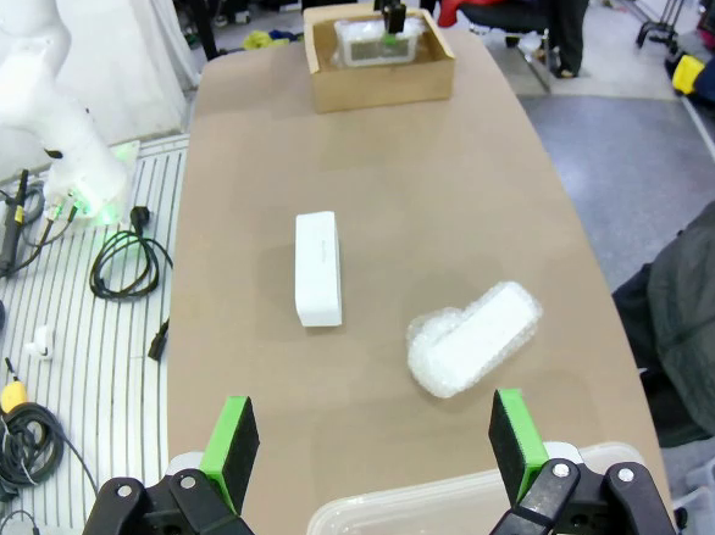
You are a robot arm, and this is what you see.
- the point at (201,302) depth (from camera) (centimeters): 57.0
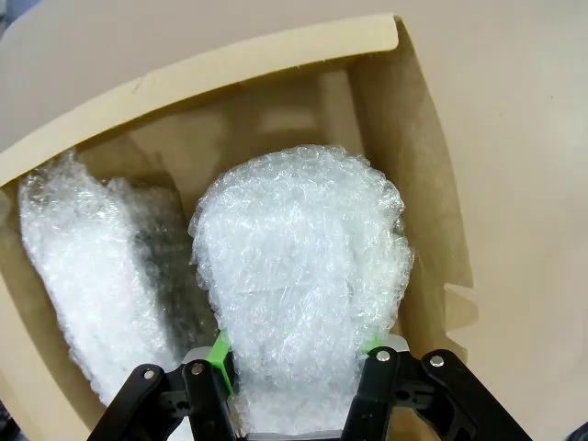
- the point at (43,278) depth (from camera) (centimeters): 11.5
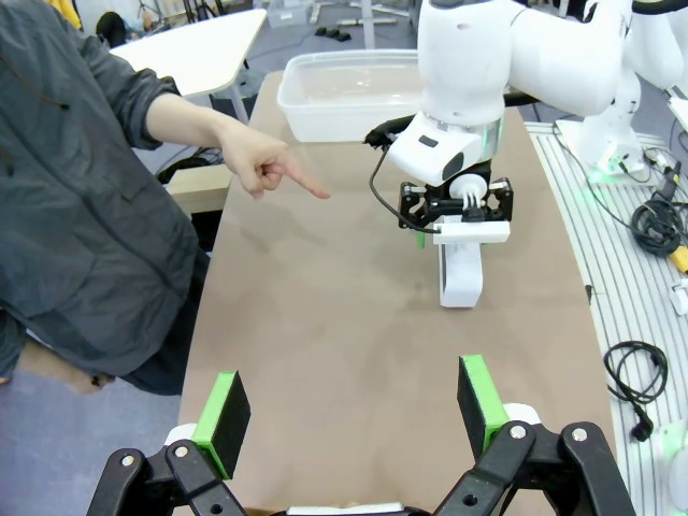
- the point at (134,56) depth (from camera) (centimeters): 114.2
